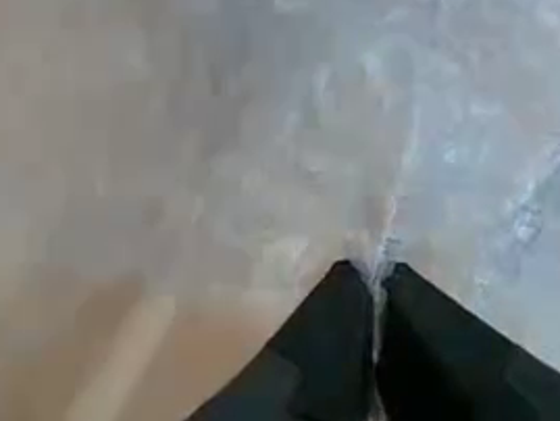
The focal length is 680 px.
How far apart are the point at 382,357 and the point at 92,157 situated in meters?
0.135

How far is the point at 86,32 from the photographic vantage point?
0.210 m

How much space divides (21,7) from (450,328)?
0.175m

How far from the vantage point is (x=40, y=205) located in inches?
7.65

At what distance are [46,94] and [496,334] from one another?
16.3 cm

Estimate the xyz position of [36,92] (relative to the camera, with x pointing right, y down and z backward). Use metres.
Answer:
(-0.071, -0.035, -0.200)

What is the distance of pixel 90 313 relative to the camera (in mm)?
193

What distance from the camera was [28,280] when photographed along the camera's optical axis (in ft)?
0.621

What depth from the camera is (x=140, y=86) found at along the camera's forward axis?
21.3 centimetres

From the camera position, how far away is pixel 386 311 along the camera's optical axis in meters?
0.089

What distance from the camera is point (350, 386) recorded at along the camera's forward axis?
6.6cm

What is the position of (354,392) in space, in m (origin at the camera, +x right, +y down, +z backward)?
(0.007, 0.017, -0.065)

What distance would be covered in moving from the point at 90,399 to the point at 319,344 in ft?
0.430

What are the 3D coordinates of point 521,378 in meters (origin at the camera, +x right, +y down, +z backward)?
(0.024, 0.017, -0.067)

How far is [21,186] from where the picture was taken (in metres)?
0.193

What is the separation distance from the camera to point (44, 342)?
0.615ft
